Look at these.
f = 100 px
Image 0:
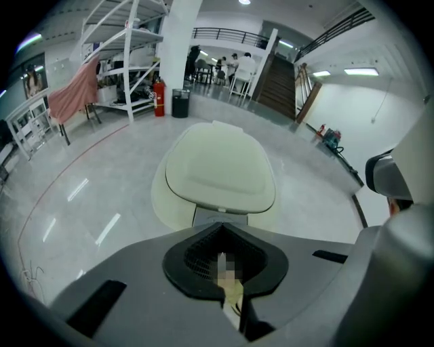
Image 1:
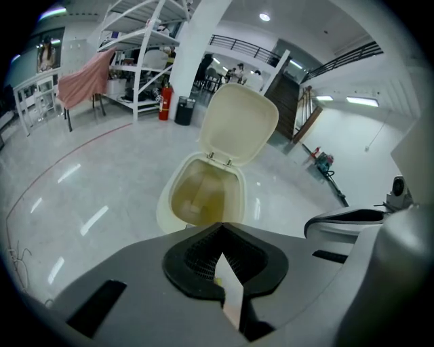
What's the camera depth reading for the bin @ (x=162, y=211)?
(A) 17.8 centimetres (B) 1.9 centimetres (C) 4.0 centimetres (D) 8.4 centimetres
(A)
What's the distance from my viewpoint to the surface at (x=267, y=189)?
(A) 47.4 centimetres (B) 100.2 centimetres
(B)
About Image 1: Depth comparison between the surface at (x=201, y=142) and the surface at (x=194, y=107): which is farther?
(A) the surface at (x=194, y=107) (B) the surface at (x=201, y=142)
(A)
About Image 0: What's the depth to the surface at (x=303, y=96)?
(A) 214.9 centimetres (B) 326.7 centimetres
(A)
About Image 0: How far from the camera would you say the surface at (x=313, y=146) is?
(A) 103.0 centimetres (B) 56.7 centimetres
(A)
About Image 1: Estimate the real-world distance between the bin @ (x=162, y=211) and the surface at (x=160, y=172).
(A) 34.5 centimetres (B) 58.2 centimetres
(B)
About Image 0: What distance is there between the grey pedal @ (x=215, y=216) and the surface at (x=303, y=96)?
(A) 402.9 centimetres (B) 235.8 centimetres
(A)
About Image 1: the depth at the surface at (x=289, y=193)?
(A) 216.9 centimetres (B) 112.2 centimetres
(B)
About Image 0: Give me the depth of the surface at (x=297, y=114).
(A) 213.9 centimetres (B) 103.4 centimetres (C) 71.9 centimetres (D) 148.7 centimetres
(A)
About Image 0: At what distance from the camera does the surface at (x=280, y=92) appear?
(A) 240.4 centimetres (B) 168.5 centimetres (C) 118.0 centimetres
(A)
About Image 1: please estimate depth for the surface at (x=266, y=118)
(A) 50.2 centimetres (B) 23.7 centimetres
(B)
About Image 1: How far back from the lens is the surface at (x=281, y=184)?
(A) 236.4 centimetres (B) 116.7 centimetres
(B)
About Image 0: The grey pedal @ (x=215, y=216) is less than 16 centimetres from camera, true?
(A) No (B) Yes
(B)
